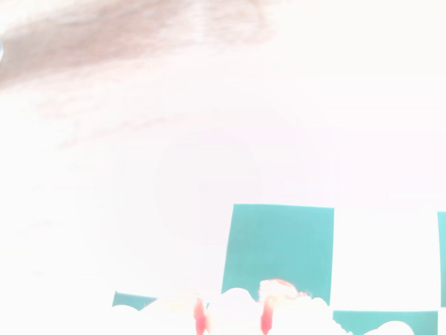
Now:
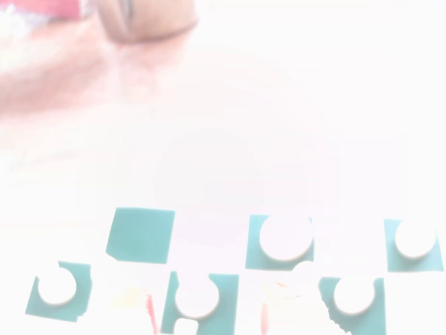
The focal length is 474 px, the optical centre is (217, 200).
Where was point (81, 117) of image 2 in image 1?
[161, 66]
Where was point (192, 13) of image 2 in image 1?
out of view
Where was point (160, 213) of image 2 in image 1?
[311, 214]
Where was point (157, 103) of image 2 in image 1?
[273, 43]
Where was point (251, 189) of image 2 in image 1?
[433, 173]
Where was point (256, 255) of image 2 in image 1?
out of view
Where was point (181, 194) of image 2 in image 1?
[336, 183]
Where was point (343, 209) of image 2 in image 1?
out of view
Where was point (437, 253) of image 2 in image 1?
out of view
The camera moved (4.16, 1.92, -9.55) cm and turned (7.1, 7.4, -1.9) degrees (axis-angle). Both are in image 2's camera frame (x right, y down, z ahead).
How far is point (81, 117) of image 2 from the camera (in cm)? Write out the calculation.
In image 1: (161, 66)
Lens distortion: too large to triangulate
Estimated depth ≈ 31.4 cm
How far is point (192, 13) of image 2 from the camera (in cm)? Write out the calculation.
In image 1: out of view, so can't triangulate
Estimated depth ≈ 36.1 cm
